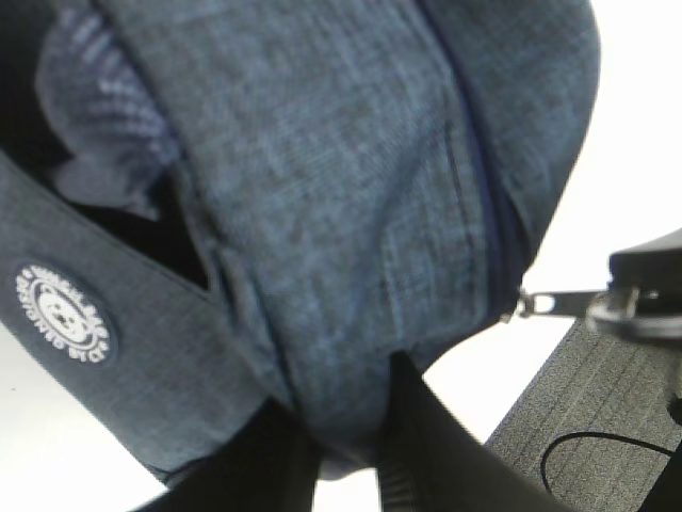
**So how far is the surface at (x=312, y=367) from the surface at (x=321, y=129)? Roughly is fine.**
0.04 m

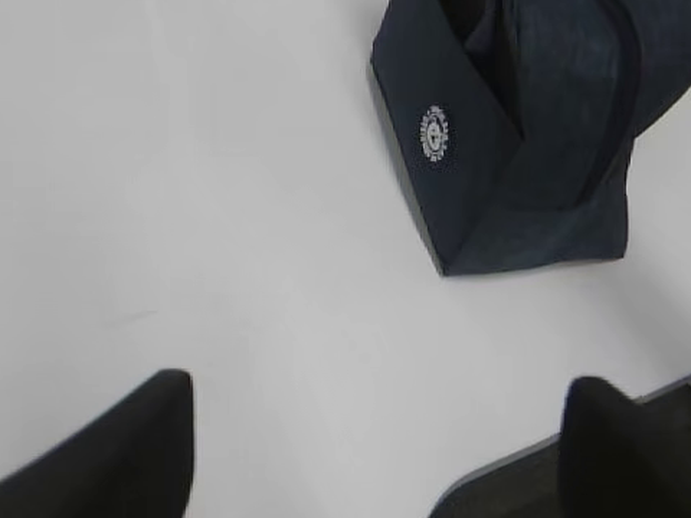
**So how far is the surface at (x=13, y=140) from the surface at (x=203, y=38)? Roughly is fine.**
0.17 m

